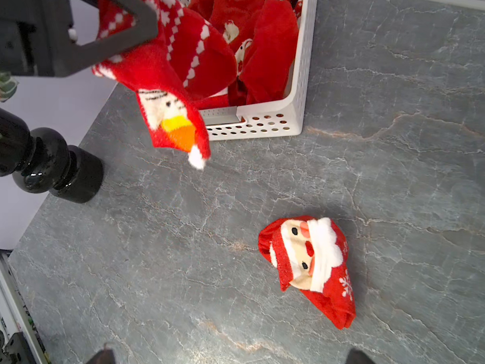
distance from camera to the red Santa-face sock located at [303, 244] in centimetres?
28.1cm
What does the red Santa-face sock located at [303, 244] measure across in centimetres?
7.5cm
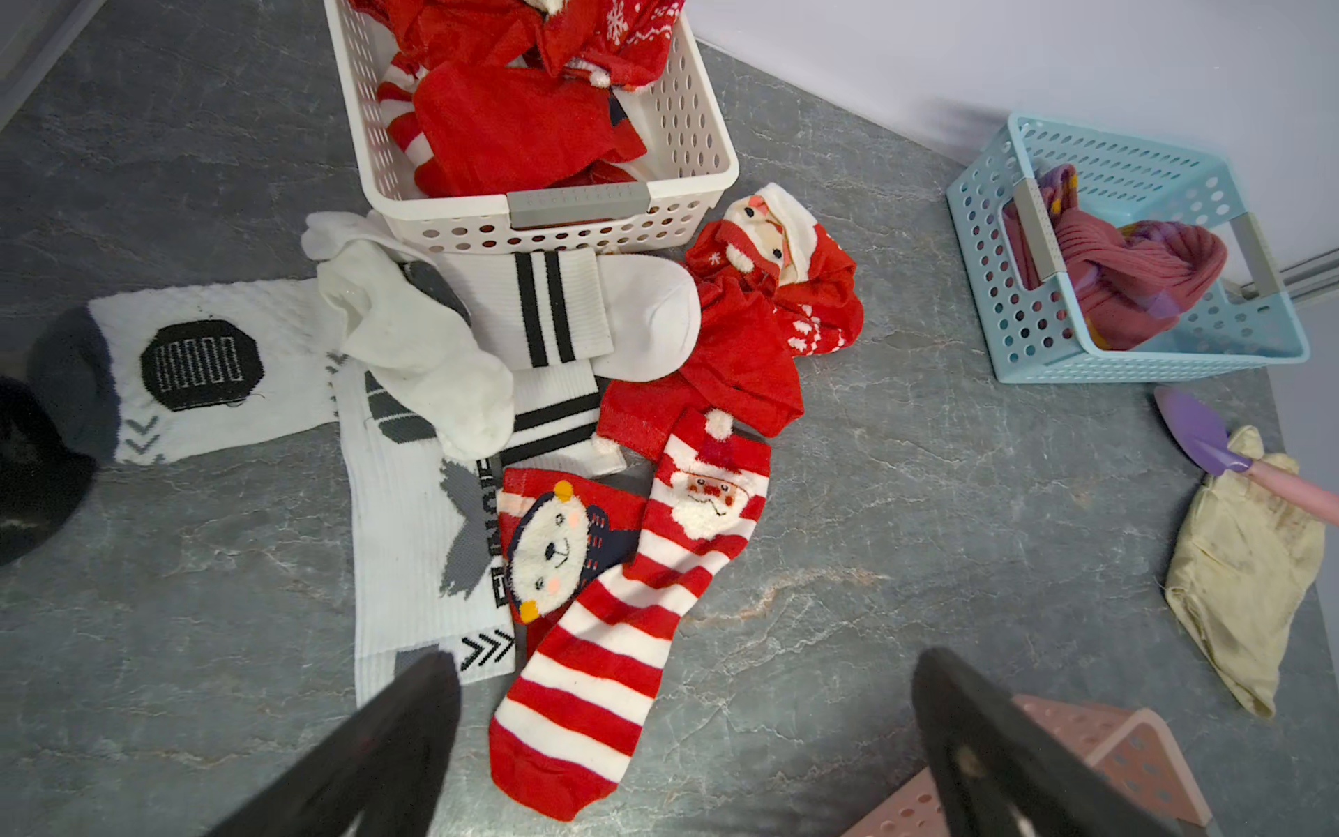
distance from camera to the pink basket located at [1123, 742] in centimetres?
28.1cm
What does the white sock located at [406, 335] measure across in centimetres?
5.5cm
